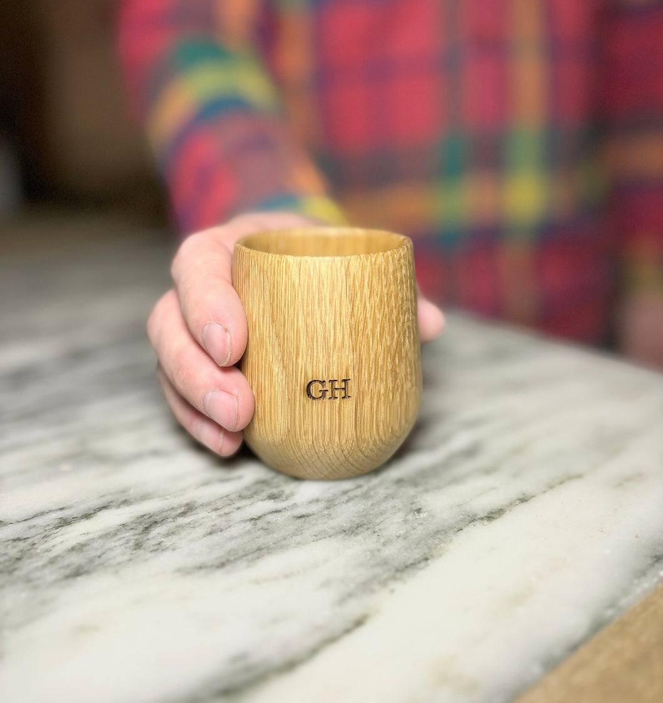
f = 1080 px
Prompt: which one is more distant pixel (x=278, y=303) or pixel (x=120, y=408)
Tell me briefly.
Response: Looks like pixel (x=120, y=408).

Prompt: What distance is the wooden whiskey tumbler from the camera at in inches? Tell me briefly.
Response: Close to 16.3 in.

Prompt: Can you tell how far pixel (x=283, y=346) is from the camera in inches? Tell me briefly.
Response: The depth is 16.5 in.

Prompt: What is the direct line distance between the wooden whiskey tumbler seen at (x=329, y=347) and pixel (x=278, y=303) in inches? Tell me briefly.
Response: Around 1.0 in.

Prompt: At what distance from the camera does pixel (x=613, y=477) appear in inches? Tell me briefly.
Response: Close to 17.7 in.

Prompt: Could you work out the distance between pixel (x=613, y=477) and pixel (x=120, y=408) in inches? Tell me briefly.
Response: Around 9.3 in, point to point.

